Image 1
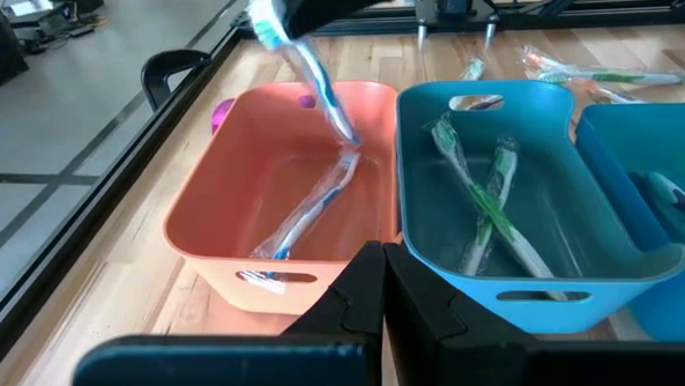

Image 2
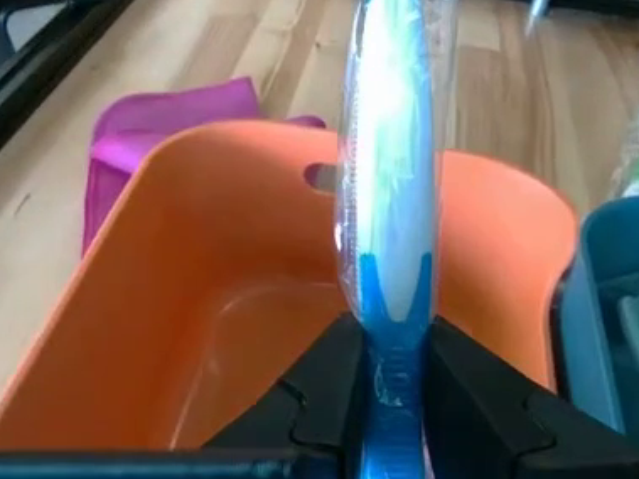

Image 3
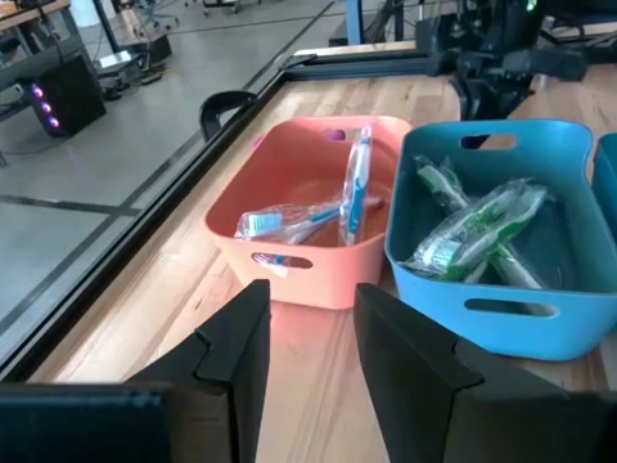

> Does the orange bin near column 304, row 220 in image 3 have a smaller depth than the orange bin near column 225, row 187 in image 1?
No.
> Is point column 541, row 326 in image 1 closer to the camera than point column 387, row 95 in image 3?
Yes.
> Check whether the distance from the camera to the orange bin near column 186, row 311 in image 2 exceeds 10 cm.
Yes.
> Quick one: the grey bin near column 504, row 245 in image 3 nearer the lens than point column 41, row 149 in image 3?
Yes.
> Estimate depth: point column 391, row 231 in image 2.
9.3 cm.
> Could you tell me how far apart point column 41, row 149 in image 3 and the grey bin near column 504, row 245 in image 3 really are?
389.9 cm.
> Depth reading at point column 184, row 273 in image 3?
40.7 cm.
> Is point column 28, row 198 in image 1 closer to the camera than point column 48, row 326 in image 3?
No.
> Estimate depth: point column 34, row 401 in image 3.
3.2 cm.
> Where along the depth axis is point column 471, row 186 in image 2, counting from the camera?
19.5 cm.
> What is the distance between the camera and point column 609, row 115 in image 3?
51.9 cm.
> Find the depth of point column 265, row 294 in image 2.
23.7 cm.
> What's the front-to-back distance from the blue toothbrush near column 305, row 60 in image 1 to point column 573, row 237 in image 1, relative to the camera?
6.1 cm.
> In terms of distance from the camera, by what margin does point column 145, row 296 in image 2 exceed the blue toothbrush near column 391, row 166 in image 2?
8.8 cm.
